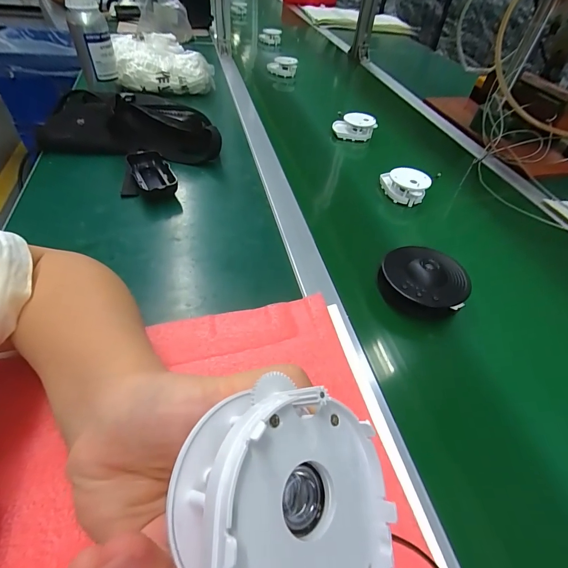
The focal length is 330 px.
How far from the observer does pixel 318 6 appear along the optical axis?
169.9 centimetres

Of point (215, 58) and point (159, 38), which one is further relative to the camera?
point (215, 58)

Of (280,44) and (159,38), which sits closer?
(159,38)

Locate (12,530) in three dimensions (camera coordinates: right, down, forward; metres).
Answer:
(-0.175, 0.158, 0.215)

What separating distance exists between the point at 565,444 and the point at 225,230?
0.84m

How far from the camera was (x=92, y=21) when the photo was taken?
689 millimetres

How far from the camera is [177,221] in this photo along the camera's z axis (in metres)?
0.47

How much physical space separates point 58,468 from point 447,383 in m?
0.92

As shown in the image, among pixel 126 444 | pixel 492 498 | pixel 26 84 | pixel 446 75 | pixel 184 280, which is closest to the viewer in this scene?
pixel 126 444

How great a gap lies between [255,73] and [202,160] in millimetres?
598

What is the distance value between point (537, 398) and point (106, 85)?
1.22 metres

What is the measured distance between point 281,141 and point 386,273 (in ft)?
3.25

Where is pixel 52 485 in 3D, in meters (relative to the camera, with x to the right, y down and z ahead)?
(-0.161, 0.140, 0.233)

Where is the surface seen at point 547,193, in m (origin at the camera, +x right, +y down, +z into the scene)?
(0.459, -0.158, 0.582)

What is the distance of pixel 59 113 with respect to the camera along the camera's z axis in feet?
1.90

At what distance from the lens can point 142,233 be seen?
0.44 m

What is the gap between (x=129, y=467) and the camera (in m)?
0.13

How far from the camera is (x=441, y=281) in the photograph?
0.37 m

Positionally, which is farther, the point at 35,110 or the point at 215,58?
the point at 35,110

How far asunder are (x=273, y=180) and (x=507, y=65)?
1.734ft

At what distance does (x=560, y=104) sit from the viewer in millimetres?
618

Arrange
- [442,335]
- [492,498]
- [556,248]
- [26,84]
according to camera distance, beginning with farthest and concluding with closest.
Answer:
[26,84]
[442,335]
[492,498]
[556,248]

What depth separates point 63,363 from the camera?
180mm
